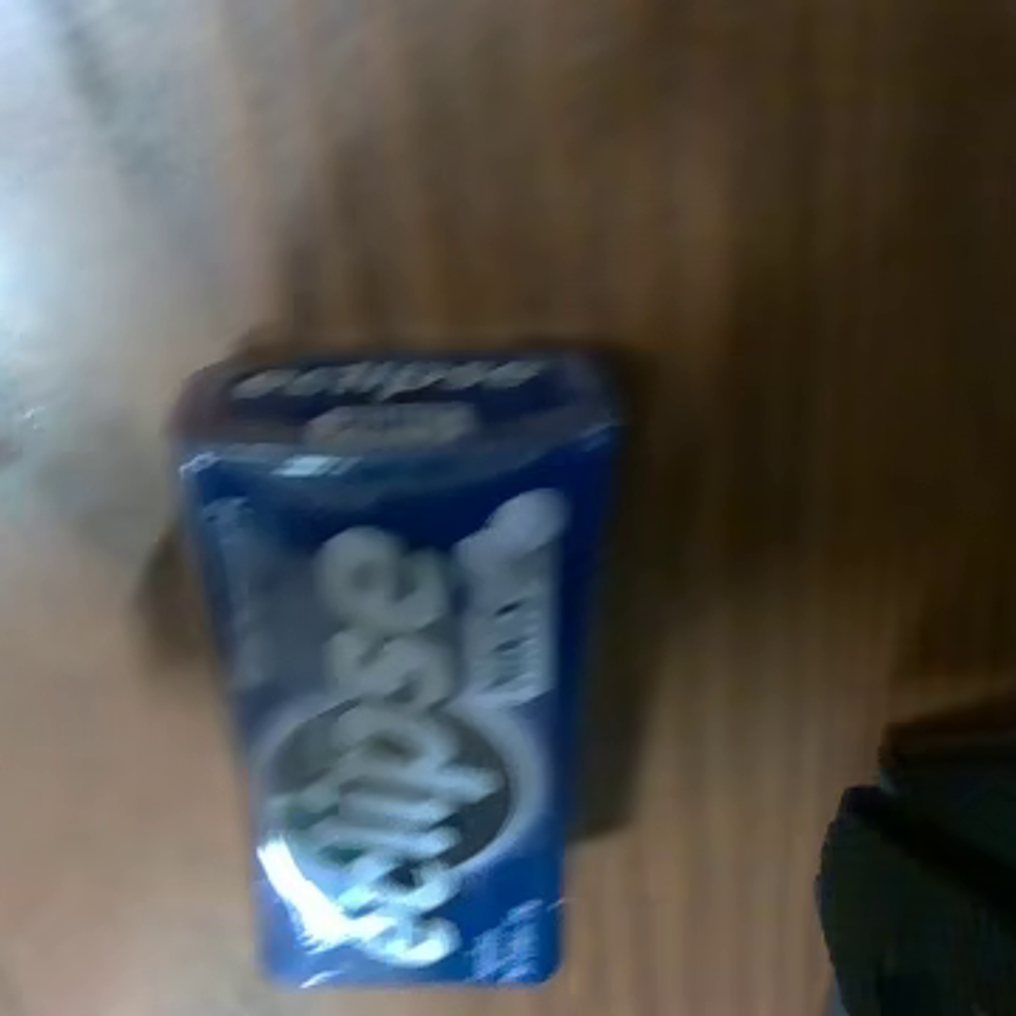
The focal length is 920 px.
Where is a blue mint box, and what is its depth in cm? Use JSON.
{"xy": [393, 475], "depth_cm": 7.8}
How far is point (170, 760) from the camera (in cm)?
12.6
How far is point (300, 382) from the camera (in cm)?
9.2
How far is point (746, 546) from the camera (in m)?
0.107
